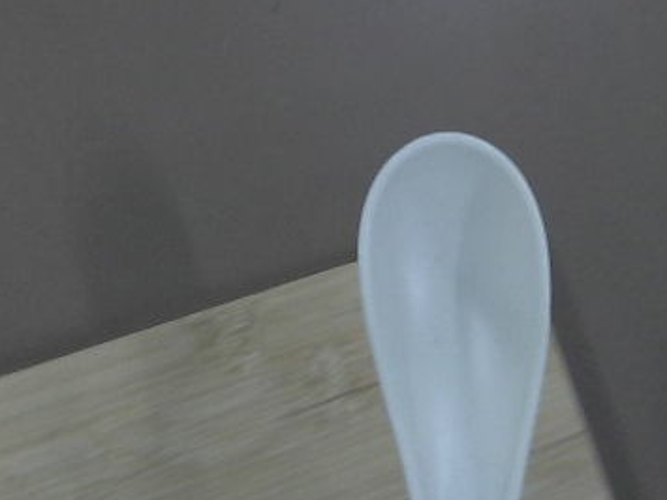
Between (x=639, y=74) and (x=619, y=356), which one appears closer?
(x=619, y=356)

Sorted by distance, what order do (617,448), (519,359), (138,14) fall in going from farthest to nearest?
(138,14)
(617,448)
(519,359)

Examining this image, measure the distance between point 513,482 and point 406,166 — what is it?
2.50 inches

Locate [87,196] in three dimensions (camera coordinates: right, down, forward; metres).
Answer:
(-0.072, -0.016, 0.263)

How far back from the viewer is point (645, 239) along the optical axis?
268 mm

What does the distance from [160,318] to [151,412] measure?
31 mm

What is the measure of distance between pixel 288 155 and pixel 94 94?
0.201ft

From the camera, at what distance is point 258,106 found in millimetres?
272

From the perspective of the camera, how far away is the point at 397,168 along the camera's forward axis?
6.89 inches

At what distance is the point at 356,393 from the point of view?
0.781ft

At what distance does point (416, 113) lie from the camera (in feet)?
0.898

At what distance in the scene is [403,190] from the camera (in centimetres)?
17.5

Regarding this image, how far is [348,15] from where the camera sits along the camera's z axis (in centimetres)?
28.0

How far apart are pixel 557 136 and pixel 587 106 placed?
15mm

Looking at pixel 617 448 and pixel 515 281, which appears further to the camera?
pixel 617 448

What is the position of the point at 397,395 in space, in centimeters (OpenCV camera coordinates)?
(1.2, 2.8, 16.9)

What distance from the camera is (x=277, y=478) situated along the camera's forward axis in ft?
0.761

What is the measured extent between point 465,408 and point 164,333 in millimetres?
102

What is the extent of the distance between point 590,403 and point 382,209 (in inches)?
4.59

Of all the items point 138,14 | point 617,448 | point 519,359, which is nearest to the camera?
point 519,359

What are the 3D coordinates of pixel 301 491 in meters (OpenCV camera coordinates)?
(-0.008, 0.062, 0.232)

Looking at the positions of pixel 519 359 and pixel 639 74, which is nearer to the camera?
pixel 519 359

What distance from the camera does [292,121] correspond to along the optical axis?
27.1cm
